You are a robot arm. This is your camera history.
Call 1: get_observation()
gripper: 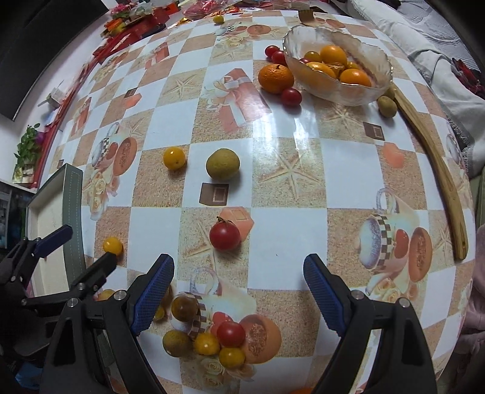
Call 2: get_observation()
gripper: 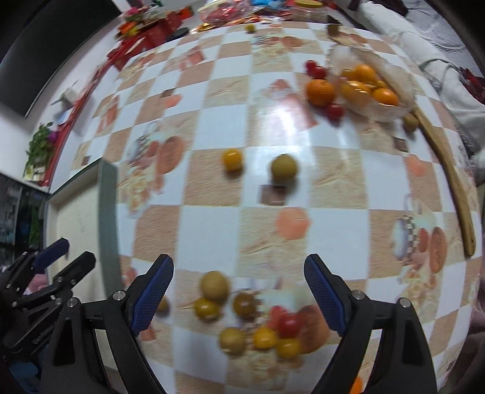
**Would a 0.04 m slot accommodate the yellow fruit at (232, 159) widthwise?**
Yes

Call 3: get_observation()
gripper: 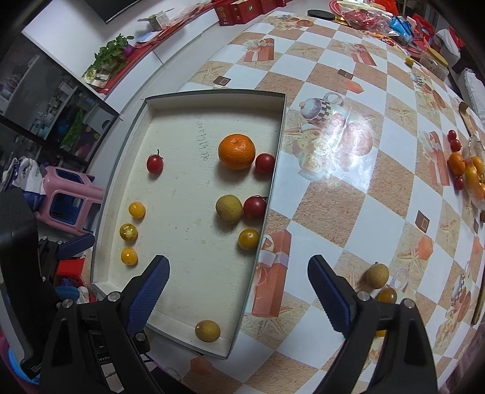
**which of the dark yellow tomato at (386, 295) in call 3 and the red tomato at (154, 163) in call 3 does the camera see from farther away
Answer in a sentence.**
That's the red tomato.

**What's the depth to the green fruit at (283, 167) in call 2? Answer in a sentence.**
It's roughly 0.15 m from the lens.

